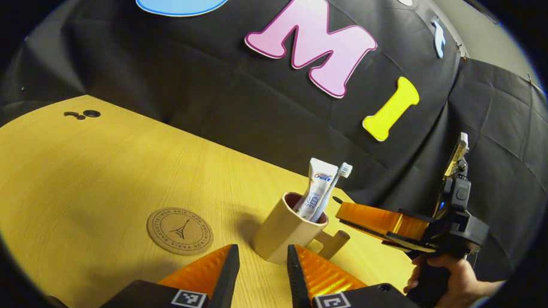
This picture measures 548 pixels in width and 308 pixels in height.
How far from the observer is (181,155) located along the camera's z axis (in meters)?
0.411

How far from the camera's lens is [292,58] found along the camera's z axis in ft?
1.545

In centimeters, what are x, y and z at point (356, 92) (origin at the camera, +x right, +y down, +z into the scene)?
(27.8, -23.5, 57.3)

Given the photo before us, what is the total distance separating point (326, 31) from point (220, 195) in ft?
1.867

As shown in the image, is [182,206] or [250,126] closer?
[182,206]

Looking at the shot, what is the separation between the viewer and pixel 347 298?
6.0cm

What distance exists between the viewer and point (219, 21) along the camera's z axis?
36.7 cm

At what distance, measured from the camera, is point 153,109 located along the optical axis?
1.548 ft

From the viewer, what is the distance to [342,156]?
716 mm

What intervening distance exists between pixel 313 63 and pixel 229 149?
1.307 feet

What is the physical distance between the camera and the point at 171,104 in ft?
1.573

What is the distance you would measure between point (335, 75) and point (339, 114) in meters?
0.153

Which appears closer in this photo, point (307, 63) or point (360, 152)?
point (307, 63)

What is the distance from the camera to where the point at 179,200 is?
272mm

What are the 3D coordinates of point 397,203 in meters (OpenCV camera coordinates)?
(0.672, 0.291, 0.846)

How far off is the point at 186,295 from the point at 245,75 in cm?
52.5

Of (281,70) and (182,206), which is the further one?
(281,70)
